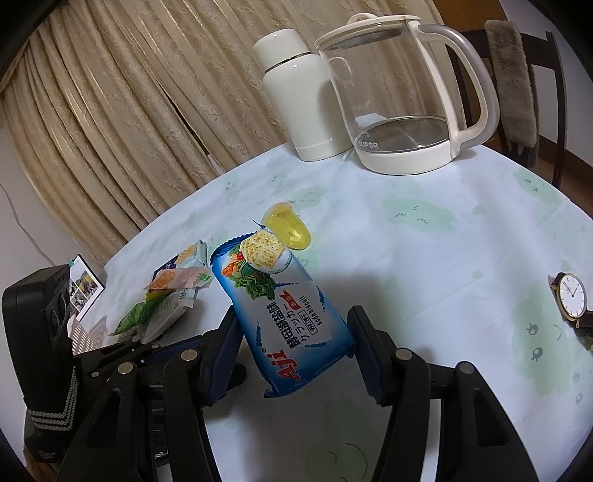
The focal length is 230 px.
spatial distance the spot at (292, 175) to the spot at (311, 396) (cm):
33
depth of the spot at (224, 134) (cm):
74
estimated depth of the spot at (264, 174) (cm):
44
